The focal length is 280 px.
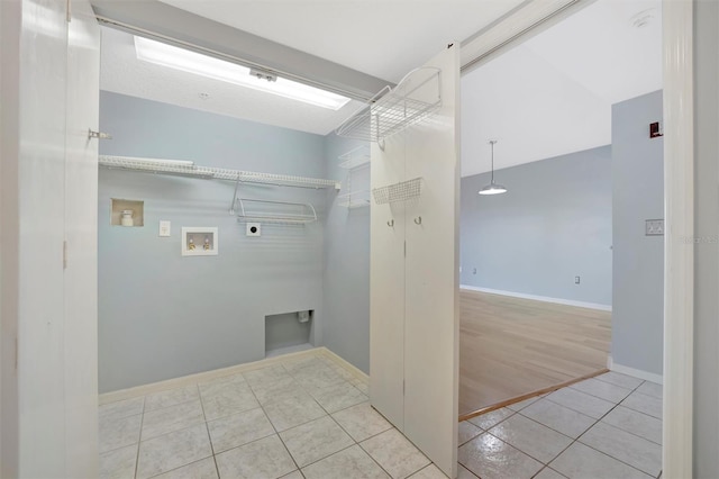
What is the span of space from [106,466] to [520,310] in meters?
5.23

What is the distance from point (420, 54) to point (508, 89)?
58.4 inches

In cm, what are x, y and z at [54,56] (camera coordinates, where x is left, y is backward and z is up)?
(83, -77, 50)

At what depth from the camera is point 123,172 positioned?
2203 mm

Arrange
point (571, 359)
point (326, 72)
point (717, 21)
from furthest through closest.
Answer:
point (571, 359)
point (326, 72)
point (717, 21)

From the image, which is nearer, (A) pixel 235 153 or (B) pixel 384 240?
(B) pixel 384 240

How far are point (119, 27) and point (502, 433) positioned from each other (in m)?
3.01

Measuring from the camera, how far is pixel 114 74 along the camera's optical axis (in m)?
1.93

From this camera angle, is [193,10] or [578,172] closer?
[193,10]

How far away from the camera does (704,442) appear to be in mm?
791

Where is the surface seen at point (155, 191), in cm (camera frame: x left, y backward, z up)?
(167, -232, 39)

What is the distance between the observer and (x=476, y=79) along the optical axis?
248 centimetres

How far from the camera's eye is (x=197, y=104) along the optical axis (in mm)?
2350

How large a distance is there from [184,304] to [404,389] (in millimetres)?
1943

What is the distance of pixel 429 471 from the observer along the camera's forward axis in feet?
4.75

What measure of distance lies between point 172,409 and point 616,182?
163 inches

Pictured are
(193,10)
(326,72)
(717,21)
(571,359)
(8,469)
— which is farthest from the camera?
(571,359)

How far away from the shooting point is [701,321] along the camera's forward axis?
2.62 ft

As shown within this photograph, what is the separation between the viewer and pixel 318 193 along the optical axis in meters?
3.06

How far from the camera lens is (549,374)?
2465 millimetres

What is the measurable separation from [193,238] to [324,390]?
5.64 feet

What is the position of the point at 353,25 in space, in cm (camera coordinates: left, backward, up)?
(3, -146, 111)

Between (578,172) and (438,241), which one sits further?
(578,172)
